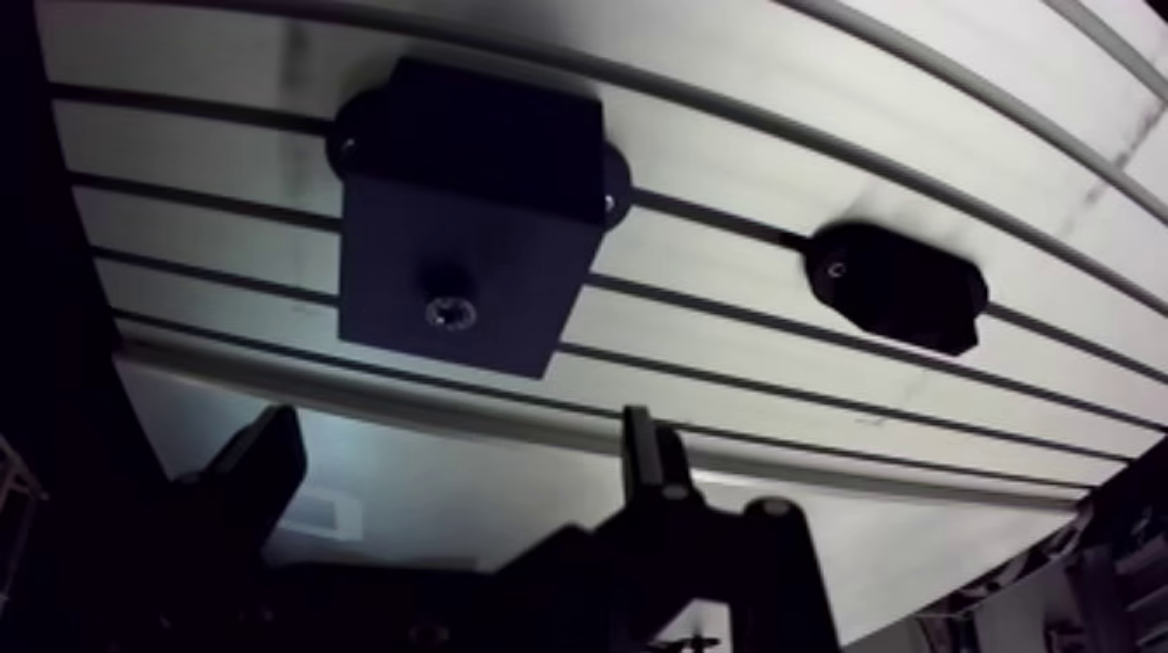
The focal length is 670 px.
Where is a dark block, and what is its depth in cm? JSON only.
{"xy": [471, 164], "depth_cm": 18.4}
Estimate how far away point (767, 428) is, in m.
0.388
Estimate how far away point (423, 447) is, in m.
0.391
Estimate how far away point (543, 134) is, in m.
0.202
